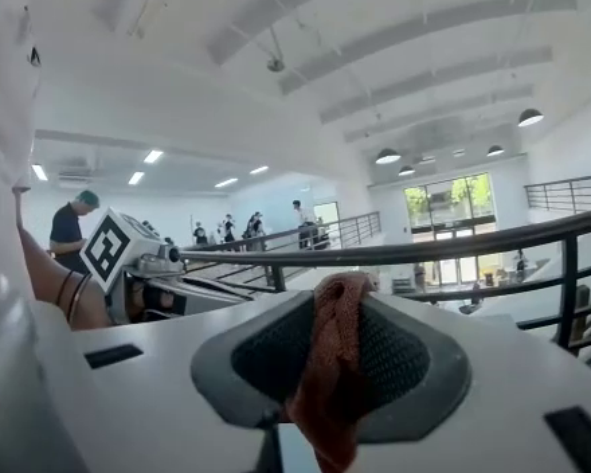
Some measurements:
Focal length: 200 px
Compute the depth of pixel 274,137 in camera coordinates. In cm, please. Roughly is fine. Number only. 345
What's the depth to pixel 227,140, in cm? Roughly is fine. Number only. 273
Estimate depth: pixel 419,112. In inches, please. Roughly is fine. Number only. 158
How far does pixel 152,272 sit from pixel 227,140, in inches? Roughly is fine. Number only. 119
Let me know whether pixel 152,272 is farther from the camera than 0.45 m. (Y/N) N.
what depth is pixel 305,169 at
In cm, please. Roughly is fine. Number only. 420
